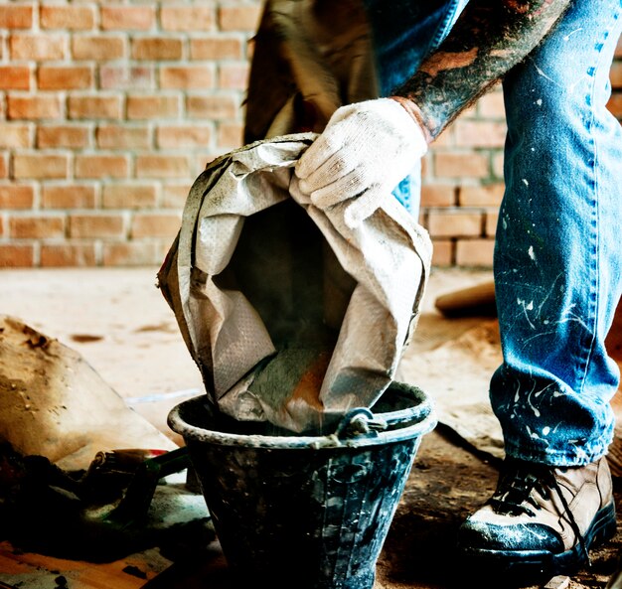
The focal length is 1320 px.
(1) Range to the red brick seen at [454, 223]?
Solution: Roughly 4.28 m.
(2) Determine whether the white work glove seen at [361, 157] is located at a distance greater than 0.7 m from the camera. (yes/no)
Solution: Yes.
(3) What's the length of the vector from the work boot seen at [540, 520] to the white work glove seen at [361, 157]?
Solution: Roughly 0.58 m.
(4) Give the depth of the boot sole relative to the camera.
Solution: Roughly 1.80 m.
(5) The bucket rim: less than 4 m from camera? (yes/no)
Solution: Yes.
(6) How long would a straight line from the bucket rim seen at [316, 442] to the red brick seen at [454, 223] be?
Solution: Roughly 2.73 m.
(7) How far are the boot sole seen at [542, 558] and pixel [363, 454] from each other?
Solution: Roughly 0.33 m.
